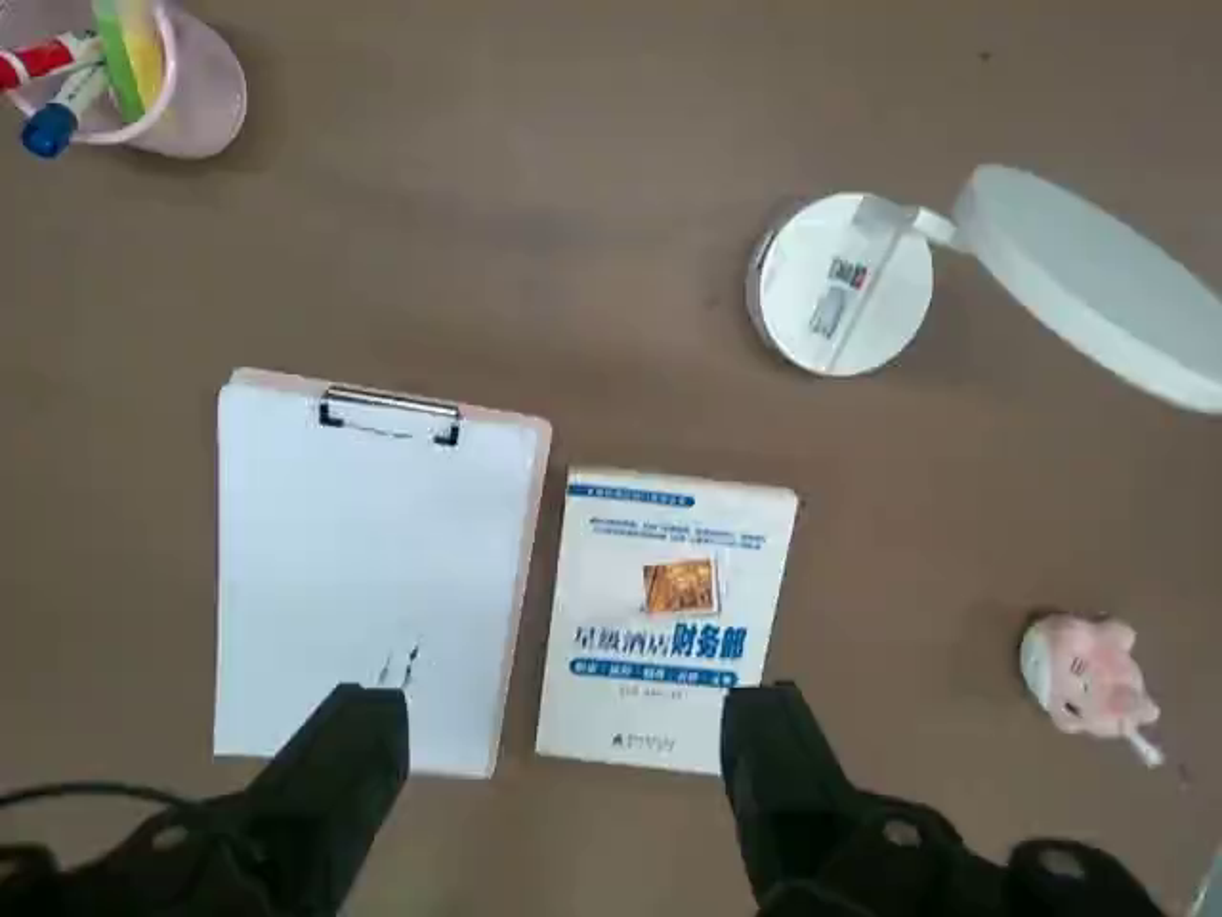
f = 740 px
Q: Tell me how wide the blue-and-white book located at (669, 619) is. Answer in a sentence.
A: Width-wise, the blue-and-white book located at (669, 619) comes in at 17.0 cm.
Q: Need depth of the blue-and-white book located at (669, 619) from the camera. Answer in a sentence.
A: The distance from the camera to the blue-and-white book located at (669, 619) comes out to 56.4 cm.
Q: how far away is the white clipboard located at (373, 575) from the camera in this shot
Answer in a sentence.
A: Measured from the camera, the white clipboard located at (373, 575) is 54.5 cm away.
